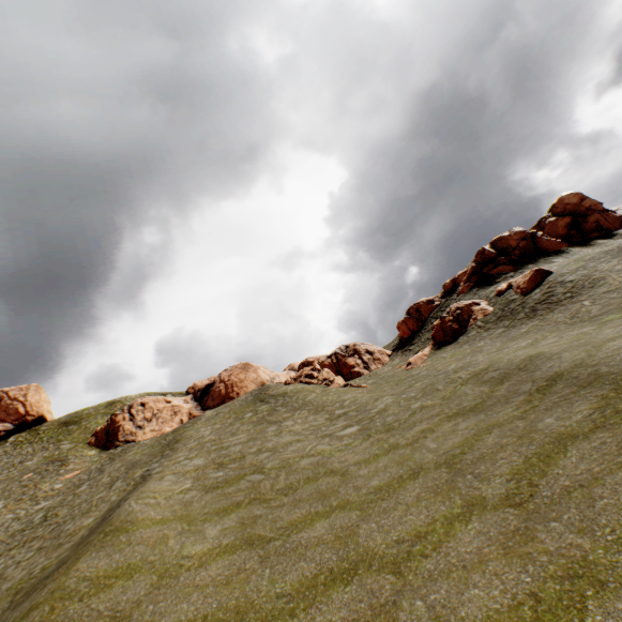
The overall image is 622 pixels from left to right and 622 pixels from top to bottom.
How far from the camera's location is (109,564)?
449 inches

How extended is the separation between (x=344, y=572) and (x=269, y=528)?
4153mm

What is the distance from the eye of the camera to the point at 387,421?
18.8 meters

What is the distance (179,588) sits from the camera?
30.9 ft

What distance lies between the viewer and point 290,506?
492 inches

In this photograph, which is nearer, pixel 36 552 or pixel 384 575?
pixel 384 575

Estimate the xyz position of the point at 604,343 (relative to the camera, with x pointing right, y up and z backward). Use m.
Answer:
(11.12, -1.21, -13.02)

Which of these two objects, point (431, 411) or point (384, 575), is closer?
point (384, 575)

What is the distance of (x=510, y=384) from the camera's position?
14672mm

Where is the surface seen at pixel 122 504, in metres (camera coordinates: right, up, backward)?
(-9.76, -10.04, -18.10)

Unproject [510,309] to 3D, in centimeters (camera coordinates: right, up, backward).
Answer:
(1622, 9, -2788)

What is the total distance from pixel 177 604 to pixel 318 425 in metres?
14.9

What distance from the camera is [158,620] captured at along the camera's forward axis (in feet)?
27.7

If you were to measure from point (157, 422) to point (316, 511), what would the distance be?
3996 cm

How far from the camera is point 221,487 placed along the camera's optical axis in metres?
16.6

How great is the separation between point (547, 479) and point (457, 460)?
317cm

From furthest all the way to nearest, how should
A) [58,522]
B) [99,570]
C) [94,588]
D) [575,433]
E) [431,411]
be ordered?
1. [58,522]
2. [431,411]
3. [99,570]
4. [94,588]
5. [575,433]

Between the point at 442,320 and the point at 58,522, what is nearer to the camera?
the point at 58,522

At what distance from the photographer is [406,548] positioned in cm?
803

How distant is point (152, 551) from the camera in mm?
11689

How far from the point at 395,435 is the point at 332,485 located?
443 cm

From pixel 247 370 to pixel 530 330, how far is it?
3548 centimetres

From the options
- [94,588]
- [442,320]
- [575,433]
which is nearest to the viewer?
[575,433]
